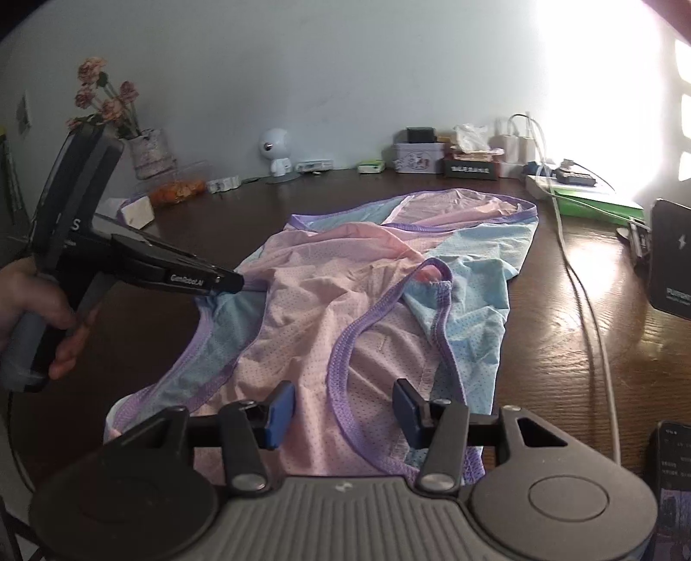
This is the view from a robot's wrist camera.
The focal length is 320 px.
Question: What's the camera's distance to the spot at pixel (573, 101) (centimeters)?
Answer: About 42.9 cm.

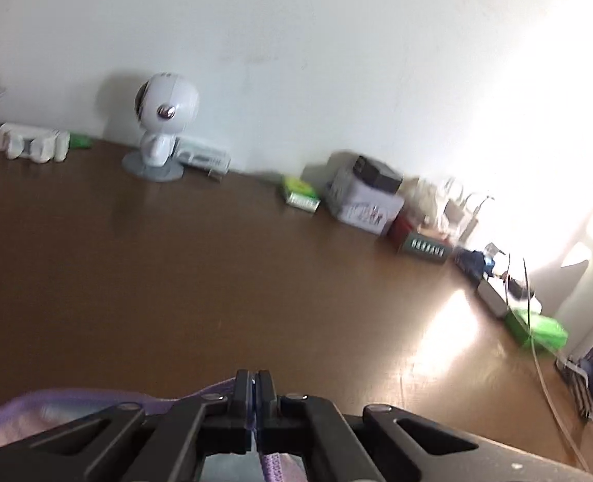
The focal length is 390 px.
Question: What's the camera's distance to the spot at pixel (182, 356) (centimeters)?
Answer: About 25.8 cm.

